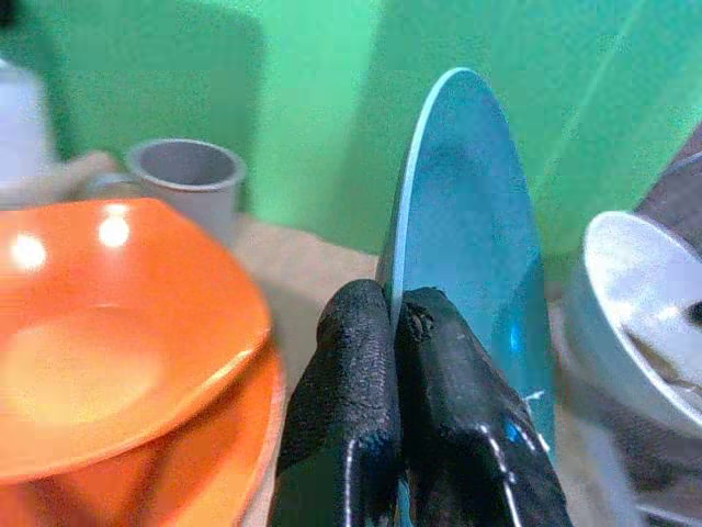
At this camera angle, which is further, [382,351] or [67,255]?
[67,255]

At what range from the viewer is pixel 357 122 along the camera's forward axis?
392mm

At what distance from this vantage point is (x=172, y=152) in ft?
1.240

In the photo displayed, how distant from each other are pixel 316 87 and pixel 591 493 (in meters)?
0.371

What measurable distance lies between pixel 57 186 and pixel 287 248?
0.216 m

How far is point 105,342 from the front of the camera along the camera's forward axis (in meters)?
0.289

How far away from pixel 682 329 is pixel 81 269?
1.517 feet

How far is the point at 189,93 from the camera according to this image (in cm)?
39.6

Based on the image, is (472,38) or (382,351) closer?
(382,351)

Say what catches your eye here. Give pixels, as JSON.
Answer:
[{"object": "grey cup", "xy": [188, 177]}]

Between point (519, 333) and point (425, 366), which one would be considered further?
point (519, 333)

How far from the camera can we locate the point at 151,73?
389 millimetres

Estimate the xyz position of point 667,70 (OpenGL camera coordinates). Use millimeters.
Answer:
(240, 150, -340)

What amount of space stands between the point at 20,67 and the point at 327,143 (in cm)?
25.3

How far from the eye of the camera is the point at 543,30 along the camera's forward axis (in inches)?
13.16

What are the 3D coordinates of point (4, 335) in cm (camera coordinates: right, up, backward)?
(-20.4, -4.1, -25.8)

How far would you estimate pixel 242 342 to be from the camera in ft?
0.864

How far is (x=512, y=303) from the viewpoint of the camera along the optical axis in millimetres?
261
